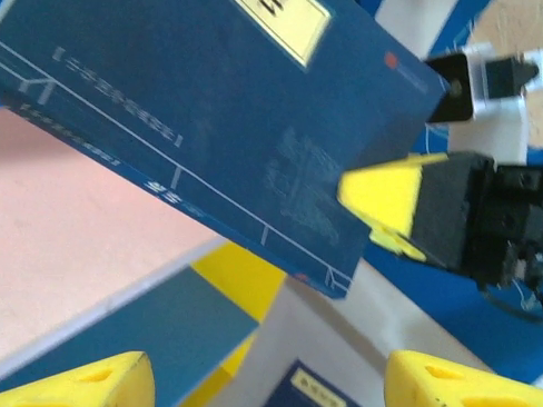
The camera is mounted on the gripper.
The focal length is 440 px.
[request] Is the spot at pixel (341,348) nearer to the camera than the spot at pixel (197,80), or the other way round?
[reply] The spot at pixel (197,80), by the look of it.
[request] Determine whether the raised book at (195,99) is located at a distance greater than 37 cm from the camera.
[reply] no
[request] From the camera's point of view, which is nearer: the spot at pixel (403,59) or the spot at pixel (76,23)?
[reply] The spot at pixel (76,23) is closer to the camera.
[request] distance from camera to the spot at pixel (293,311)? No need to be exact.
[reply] Its depth is about 84 cm.
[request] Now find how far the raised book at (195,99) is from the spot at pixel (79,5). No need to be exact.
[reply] Approximately 5 cm.
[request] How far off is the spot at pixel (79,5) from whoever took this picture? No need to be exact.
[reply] The depth is 13 cm.
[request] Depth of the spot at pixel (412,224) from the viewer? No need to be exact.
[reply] Looks like 21 cm.
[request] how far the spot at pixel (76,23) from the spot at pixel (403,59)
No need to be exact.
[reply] About 16 cm, straight-line.
